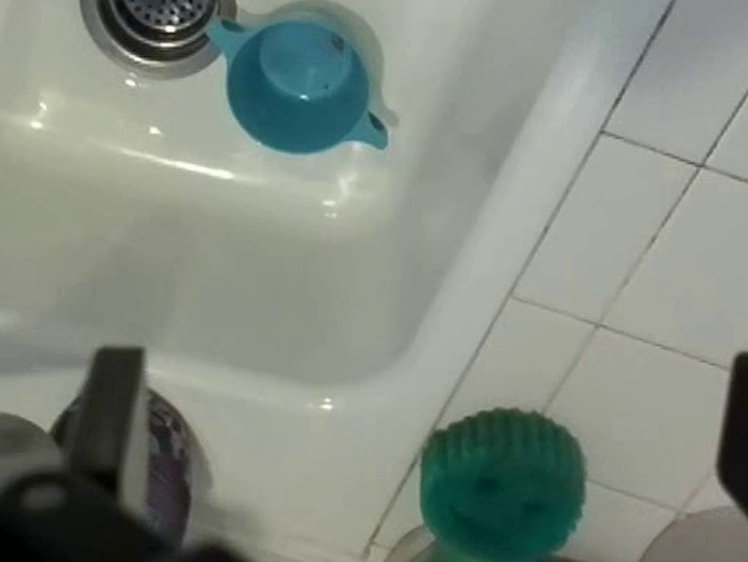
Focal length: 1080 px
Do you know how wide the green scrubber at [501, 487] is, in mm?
Approx. 96 millimetres

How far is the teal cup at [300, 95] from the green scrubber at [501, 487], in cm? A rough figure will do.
Approx. 30 centimetres

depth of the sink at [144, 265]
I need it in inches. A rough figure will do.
Approx. 30 inches

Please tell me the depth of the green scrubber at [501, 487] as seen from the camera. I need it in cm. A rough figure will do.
Approx. 64 centimetres

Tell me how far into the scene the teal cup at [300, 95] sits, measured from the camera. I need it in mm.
Approx. 762 millimetres

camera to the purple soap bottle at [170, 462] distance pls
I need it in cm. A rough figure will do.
Approx. 68 centimetres

